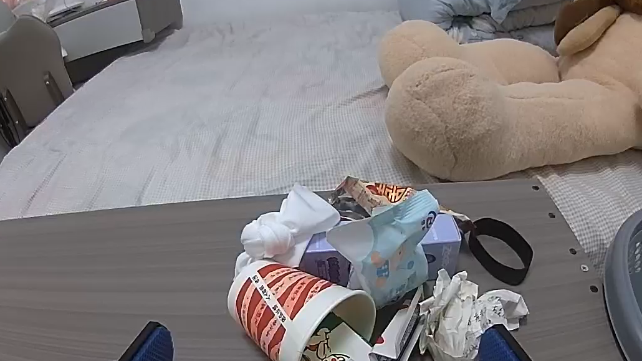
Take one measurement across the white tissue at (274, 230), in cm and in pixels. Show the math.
True span ≈ 4.1 cm
Edges: (259, 216), (301, 256)
Span in the image = √((301 − 259)² + (256 − 216)²) = 58 px
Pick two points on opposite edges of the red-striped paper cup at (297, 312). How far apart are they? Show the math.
True span ≈ 5.9 cm
Edges: (263, 351), (326, 280)
Span in the image = √((326 − 263)² + (351 − 280)²) = 95 px
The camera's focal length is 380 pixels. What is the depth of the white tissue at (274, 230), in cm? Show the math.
Distance from the camera = focal length × true span ÷ span in the image = 380 × 4.1 ÷ 58 = 26.9 cm
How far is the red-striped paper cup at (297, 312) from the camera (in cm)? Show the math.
Distance from the camera = focal length × true span ÷ span in the image = 380 × 5.9 ÷ 95 = 23.6 cm
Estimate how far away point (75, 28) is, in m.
1.203
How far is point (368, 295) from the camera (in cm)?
23.2
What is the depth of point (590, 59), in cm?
62.4
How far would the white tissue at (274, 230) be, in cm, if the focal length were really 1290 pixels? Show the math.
Distance from the camera = focal length × true span ÷ span in the image = 1290 × 4.1 ÷ 58 = 91.2 cm
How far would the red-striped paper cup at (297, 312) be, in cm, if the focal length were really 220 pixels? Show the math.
Distance from the camera = focal length × true span ÷ span in the image = 220 × 5.9 ÷ 95 = 13.7 cm
